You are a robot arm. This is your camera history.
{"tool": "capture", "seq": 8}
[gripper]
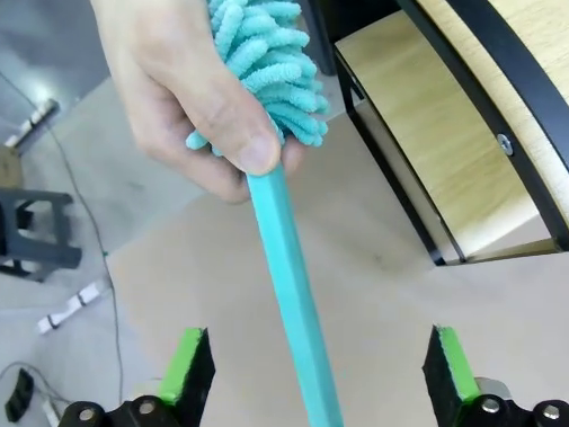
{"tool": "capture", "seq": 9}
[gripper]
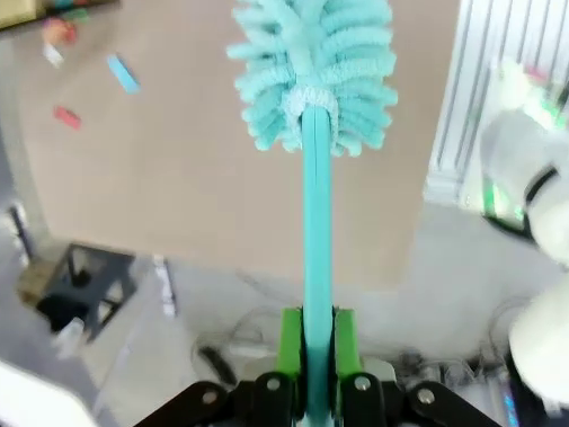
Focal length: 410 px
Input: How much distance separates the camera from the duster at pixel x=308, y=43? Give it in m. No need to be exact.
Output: Roughly 0.13 m.
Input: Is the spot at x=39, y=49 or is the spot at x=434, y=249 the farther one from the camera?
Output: The spot at x=434, y=249.
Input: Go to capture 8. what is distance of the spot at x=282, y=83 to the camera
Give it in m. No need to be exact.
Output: Roughly 0.15 m.
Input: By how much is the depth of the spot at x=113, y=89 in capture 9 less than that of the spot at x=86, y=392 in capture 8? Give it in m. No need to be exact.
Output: 0.98 m.
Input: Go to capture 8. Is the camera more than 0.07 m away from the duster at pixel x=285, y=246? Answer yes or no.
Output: Yes.
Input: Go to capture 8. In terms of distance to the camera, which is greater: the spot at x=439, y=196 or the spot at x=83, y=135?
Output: The spot at x=83, y=135.
